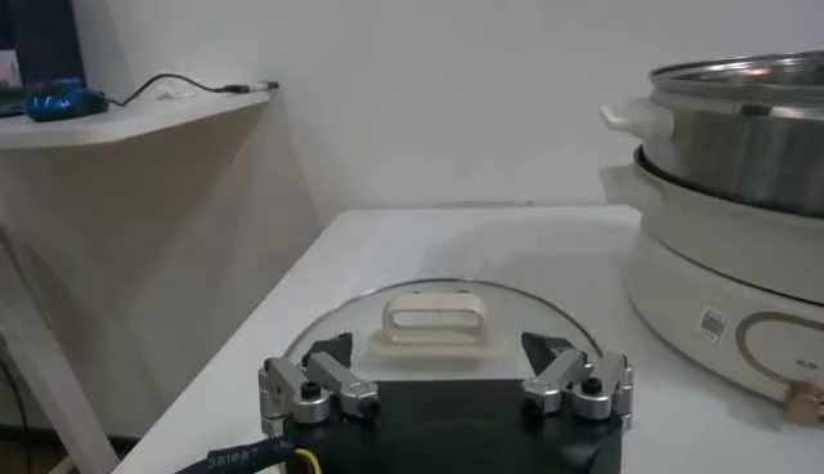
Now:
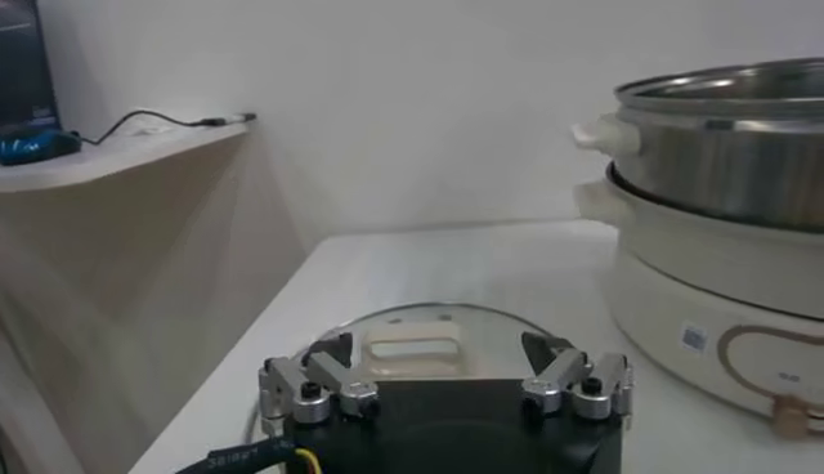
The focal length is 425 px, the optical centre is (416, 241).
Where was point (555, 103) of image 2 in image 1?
[582, 85]
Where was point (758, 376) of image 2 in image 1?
[775, 363]
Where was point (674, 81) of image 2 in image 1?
[709, 67]
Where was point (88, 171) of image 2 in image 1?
[119, 131]
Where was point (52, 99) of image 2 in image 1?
[78, 59]
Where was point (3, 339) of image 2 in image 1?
[28, 293]
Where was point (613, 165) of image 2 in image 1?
[641, 149]
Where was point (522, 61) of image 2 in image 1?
[551, 40]
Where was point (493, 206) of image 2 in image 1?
[512, 187]
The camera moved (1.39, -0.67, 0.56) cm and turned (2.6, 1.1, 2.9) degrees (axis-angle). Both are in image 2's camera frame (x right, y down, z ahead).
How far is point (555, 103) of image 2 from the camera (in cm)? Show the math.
In image 1: (582, 85)
Lens distortion: small
With the camera's turn undone = (582, 85) rotated by (-2.6, -1.1, -2.9) degrees = (563, 100)
Parallax in x = 563 − 555 = 8 px, too small to triangulate
Estimated depth ≈ 62.9 cm
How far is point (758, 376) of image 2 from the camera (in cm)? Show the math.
In image 1: (775, 363)
Lens distortion: small
With the camera's turn undone = (775, 363) rotated by (-2.6, -1.1, -2.9) degrees = (772, 364)
Parallax in x = 772 − 758 = 14 px
Pixels from centre = 772 − 416 = 356 px
Depth = (focal length × move right − pixels from centre × move ahead) / parallax = (425 × 1.39 − 356 × 0.56) / 14 = (590.75 − 199.36) / 14 = 391.39 / 14 = 28.0 cm
